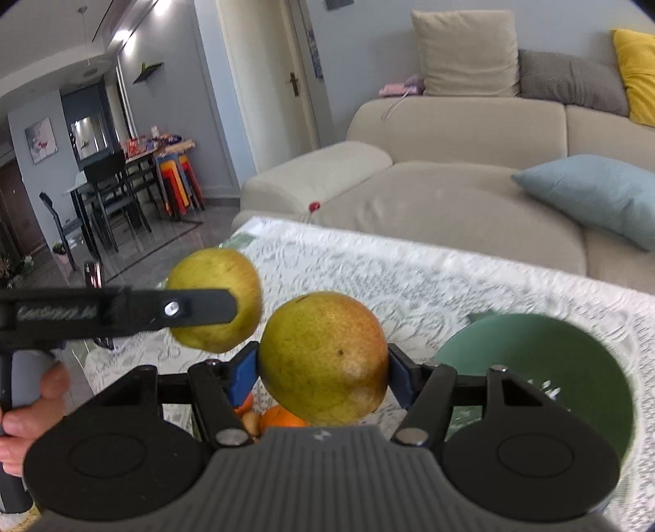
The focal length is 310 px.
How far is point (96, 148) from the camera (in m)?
3.81
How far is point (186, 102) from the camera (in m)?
2.24
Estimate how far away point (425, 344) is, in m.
0.36
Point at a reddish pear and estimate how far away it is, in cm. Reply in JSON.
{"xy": [324, 358], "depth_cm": 10.8}
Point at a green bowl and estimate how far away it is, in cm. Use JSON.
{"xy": [573, 352], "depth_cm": 21.7}
